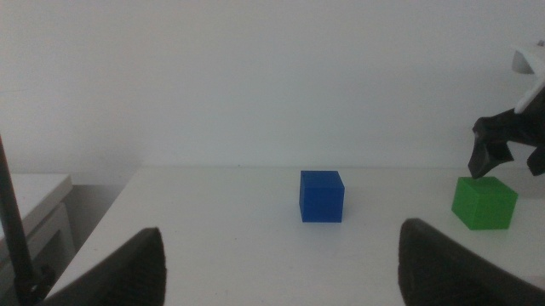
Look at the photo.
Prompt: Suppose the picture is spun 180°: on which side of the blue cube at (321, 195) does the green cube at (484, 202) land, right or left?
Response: left

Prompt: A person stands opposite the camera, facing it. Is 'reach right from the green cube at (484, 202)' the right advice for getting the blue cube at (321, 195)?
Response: yes

